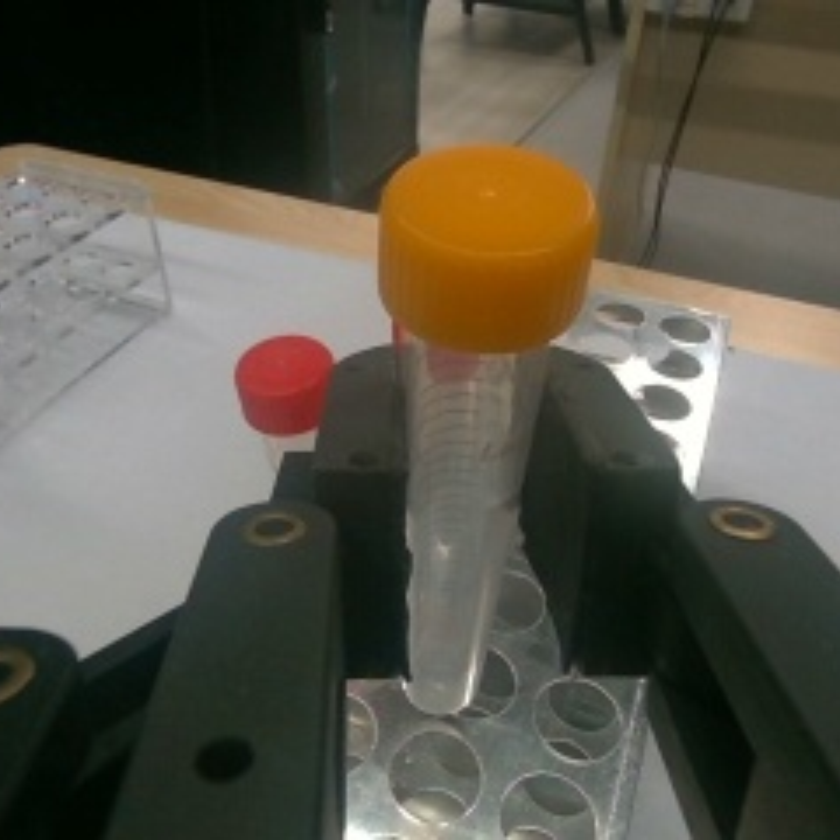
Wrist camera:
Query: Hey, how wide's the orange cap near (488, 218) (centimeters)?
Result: About 1.8 cm.
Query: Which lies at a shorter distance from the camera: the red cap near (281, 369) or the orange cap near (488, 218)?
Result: The orange cap.
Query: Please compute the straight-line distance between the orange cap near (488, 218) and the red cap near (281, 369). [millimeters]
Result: About 98 mm.
